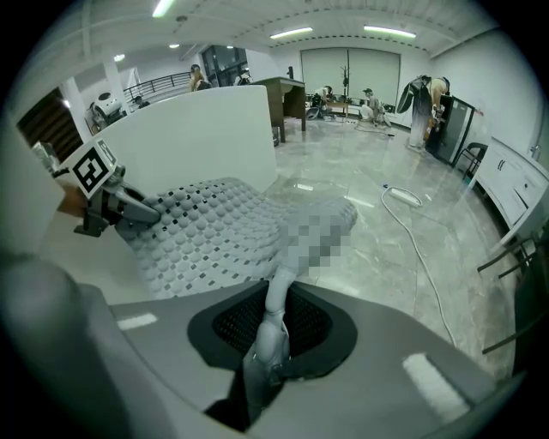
Query: closer one? point (180, 142) / point (318, 180)
[A] point (180, 142) [B] point (318, 180)
Result: A
Query: What's nearer the camera in this picture, point (369, 125) or point (211, 142)?
[A] point (211, 142) [B] point (369, 125)
Result: A
Query: In this image, which is closer: point (383, 177) or point (288, 151)?
[A] point (288, 151) [B] point (383, 177)
Result: B
Query: How far from the camera would you say point (242, 106) is?
[A] 281 mm [B] 430 mm
Result: B
Query: What's the length of the vector from point (242, 106) to point (369, 125)?
[A] 2448 mm [B] 4929 mm [C] 1725 mm [D] 3474 mm
Result: D
